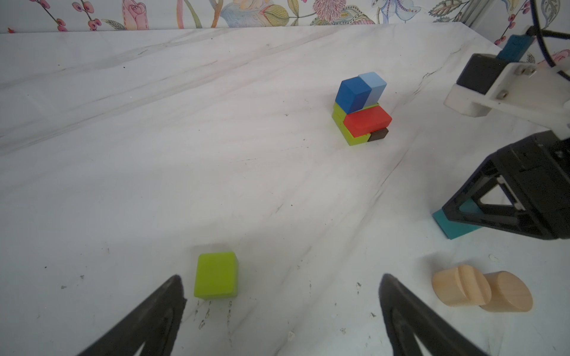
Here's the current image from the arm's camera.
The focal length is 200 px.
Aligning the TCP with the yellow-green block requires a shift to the left.
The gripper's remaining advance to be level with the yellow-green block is 5 cm.
